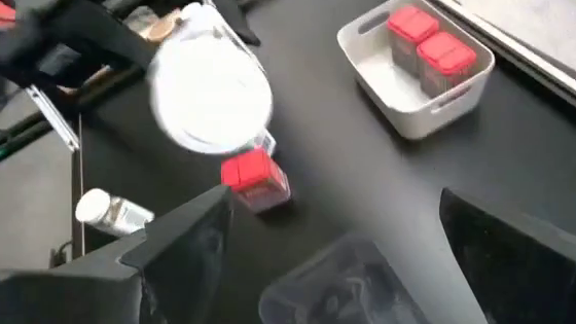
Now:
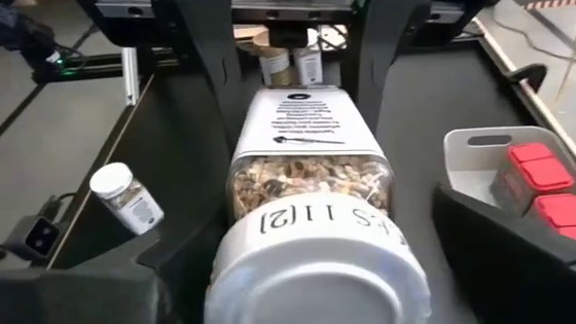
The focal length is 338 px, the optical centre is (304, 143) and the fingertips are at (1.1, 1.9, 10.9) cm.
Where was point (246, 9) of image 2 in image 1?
[118, 3]
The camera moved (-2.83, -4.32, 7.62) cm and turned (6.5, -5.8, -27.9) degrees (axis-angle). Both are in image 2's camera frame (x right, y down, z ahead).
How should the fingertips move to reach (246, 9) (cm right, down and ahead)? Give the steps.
Same point in image 1: (118, 3)
Lens distortion: too large to triangulate
Depth ≈ 15.6 cm
Right of the camera = (x − centre x) × depth / focal length = (246 − 304) × 15.6 / 338 = -2.7 cm
Down from the camera = (y − centre y) × depth / focal length = (9 − 143) × 15.6 / 338 = -6.2 cm
From the fingertips = (right, down, depth) − fingertips = (-2.7, -6.2, 15.6) − (1.1, 1.9, 10.9) = (-3.8, -8.1, 4.7) cm
Between the fingers? no
